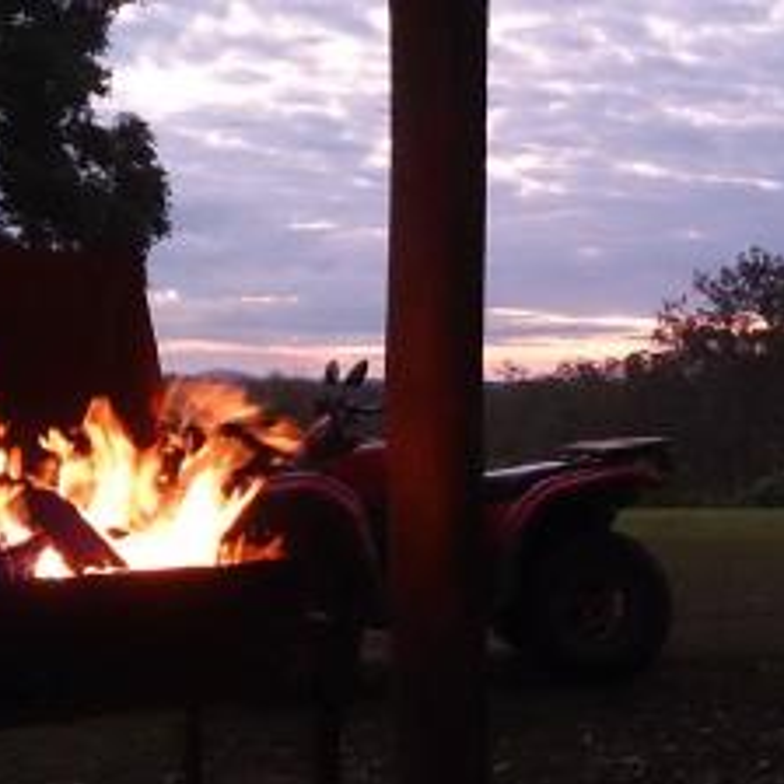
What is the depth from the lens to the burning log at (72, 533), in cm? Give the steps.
Edge pixels: (24, 480), (114, 570)
True size across the view ≈ 25.6 cm
Size in pixels = √((114 − 24)² + (570 − 480)²) = 127 px
Focal length ≈ 1830 px
Distance = focal length × true size / size in pixels = 1830 × 25.6 / 127 = 368.9 cm
